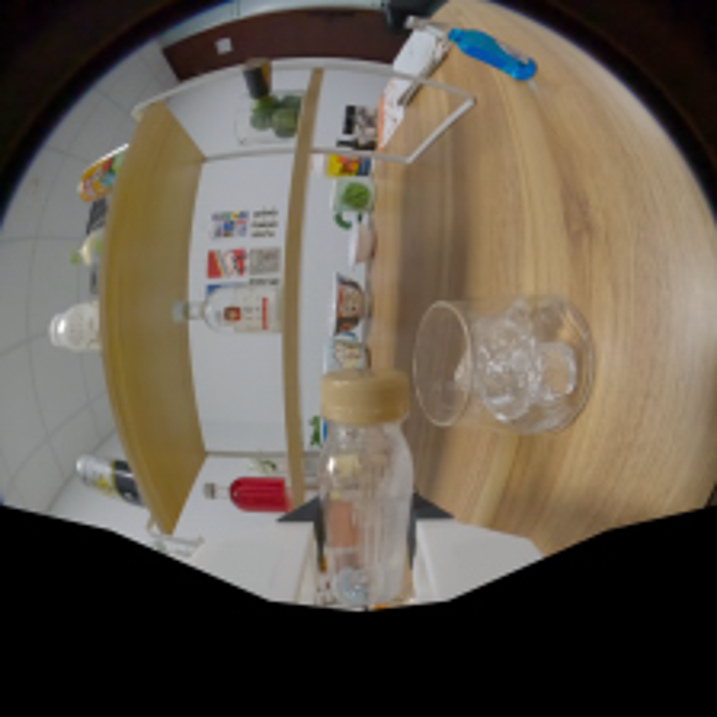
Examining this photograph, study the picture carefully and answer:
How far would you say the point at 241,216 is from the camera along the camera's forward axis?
1.72 metres

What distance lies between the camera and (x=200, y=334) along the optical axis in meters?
1.89

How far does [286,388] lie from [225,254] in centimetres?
199.3

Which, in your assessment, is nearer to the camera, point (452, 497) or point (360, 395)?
point (360, 395)

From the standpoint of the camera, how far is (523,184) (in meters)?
0.14

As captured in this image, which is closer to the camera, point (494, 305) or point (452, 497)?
point (494, 305)

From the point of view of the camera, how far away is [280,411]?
7.007ft

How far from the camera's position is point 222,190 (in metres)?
1.64

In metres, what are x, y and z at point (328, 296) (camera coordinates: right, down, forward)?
(-0.222, -0.469, 1.993)

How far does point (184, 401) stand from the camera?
1.088 ft

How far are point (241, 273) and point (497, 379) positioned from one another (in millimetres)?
2048

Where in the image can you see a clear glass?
[507, 363]

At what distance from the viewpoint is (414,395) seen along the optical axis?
0.37 metres

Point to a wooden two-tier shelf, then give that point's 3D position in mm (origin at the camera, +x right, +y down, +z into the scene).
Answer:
(168, 305), at (-233, -67, 280)

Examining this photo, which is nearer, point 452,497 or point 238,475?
point 452,497

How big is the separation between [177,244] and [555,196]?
396mm

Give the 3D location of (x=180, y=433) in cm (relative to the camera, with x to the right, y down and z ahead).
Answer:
(-23.9, 9.8, 31.1)

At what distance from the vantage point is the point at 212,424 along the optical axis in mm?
1998

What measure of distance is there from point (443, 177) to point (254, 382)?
203.7cm

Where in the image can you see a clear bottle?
[363, 481]
